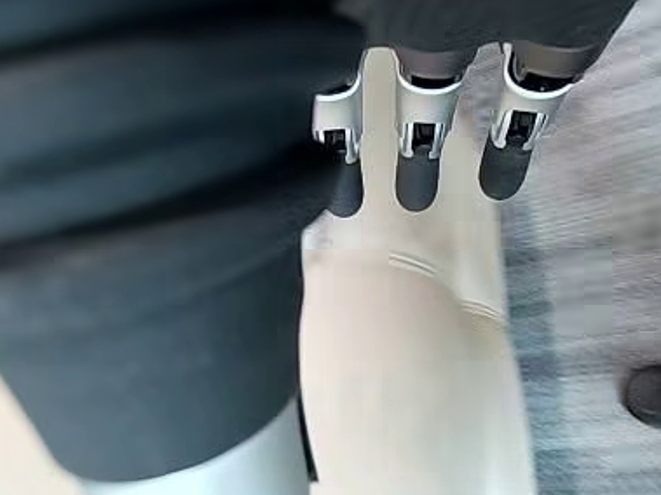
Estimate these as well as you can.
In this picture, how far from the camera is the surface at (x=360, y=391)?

28 centimetres.

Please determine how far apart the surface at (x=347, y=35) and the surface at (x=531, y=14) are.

4 centimetres.

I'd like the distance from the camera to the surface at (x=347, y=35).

6 centimetres.

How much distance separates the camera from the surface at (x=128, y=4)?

4 centimetres.

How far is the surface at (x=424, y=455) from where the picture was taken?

29 centimetres.

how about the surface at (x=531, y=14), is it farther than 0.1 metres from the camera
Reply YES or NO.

NO.

